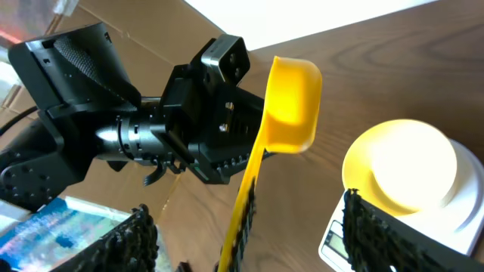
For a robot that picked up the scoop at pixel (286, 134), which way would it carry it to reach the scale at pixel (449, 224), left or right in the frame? Right
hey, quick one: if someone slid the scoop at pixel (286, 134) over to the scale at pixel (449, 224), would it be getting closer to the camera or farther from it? Farther
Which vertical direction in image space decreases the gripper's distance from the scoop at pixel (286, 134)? Up
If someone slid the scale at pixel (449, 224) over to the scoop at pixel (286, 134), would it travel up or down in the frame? Up
